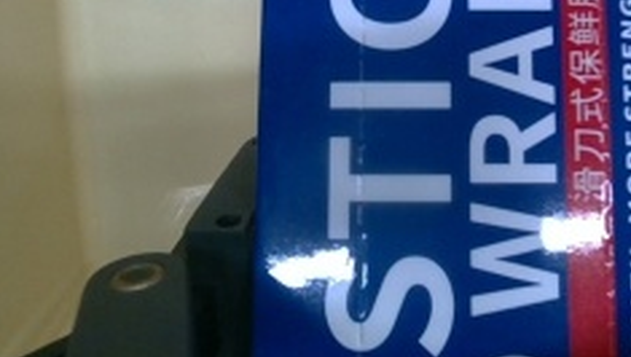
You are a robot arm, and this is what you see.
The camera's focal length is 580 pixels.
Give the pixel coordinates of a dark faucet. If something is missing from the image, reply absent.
absent
Quick one: depth of the spot at pixel (46,154), in metres? Digits only.
0.21
Okay, how far behind the box at pixel (457,116) does the spot at pixel (71,60) sit, in metres? Digits only. If something is missing from the image, reply absent.
0.16
The spot at pixel (154,119) and the spot at pixel (261,296): distance, in metres? Digits only.
0.18
